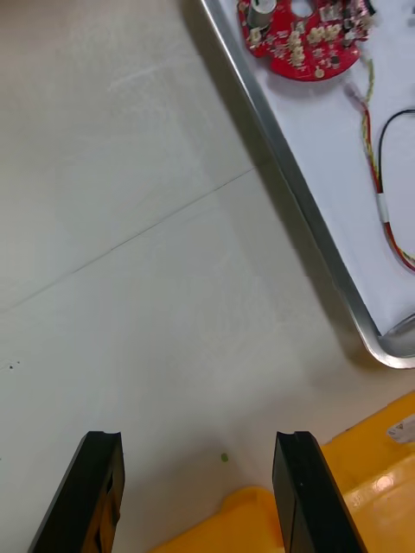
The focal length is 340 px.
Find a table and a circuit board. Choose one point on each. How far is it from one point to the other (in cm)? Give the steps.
Table: pixel (130, 258), depth ~ 24.8 cm
Circuit board: pixel (302, 39), depth ~ 22.8 cm
Difference in the image plane ~ 19.0 cm
Depth difference = 24.8 - 22.8 = 2.0 cm
Straight-line distance = sqrt(difference in the image plane**2 + depth difference**2) = sqrt(19.0**2 + 2.0**2) = 19.1 cm
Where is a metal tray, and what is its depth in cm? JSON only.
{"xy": [293, 186], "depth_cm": 24.5}
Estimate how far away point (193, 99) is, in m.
0.24
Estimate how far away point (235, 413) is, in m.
0.27
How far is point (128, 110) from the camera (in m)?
0.23
